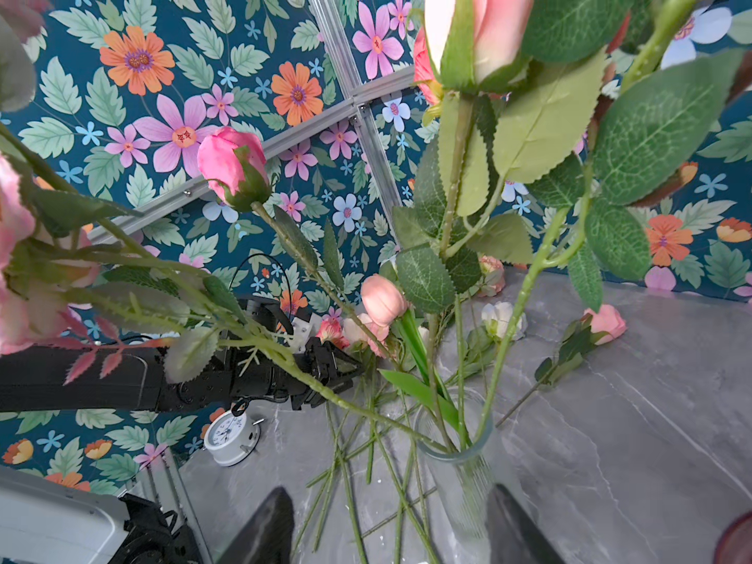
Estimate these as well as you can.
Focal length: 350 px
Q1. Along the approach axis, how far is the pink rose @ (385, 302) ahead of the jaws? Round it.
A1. About 8 in along the axis.

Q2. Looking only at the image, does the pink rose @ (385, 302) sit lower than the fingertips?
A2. No.

